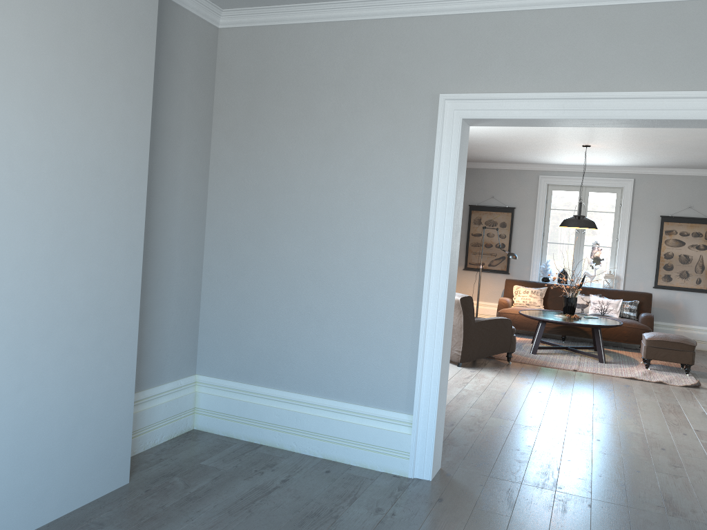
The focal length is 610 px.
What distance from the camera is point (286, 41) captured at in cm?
383

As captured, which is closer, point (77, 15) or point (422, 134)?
point (77, 15)

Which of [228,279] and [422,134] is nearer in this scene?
[422,134]

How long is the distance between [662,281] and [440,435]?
733cm

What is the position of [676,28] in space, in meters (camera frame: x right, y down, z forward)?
(1.60, -1.15, 3.03)

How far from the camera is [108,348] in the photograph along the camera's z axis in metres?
2.96

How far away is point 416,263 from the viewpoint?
3542 millimetres

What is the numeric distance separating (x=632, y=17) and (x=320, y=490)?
293cm

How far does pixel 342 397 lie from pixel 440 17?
2297 millimetres

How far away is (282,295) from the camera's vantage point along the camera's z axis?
12.7 ft

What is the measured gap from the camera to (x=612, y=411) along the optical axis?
17.5ft

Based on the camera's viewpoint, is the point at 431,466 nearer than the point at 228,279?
Yes

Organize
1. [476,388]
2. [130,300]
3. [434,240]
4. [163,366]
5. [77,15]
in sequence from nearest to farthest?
[77,15]
[130,300]
[434,240]
[163,366]
[476,388]

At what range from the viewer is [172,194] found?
3725 millimetres

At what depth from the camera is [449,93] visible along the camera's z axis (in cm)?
346

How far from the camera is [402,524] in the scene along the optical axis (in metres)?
2.96

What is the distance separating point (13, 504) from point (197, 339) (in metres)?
1.67

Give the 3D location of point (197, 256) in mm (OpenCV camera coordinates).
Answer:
(-1026, -31, 4016)

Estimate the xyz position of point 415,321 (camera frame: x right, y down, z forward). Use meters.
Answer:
(0.36, 0.35, 3.55)

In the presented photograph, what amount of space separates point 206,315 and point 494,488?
6.88 feet

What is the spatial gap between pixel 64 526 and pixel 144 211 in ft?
4.90

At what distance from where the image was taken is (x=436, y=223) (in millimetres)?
3470

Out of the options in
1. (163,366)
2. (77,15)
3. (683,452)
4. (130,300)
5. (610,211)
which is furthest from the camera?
(610,211)
